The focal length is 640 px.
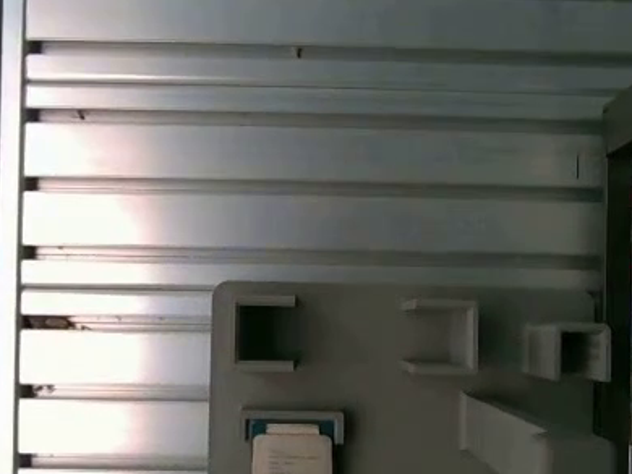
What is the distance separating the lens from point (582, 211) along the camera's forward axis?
374 millimetres

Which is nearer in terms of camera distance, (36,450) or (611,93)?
(36,450)

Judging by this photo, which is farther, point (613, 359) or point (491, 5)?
point (491, 5)

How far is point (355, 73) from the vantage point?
0.382 metres

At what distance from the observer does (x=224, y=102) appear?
379mm

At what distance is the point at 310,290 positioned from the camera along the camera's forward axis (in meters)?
0.361

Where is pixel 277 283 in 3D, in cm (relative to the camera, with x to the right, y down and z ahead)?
(-2.1, 2.7, 36.1)

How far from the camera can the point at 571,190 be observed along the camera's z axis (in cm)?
37.7

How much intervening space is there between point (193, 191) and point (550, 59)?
222mm

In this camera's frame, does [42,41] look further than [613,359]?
Yes

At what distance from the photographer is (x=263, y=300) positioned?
32.2 cm

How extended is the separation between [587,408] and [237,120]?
10.23 inches

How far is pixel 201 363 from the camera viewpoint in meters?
0.360

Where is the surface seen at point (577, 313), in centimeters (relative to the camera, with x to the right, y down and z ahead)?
(14.9, 4.4, 36.2)

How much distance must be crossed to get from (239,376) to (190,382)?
0.096 ft

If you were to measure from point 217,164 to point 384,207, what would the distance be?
0.099 meters

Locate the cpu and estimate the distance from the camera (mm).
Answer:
(294, 469), 334 mm

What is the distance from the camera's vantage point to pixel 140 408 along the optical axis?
1.171 feet
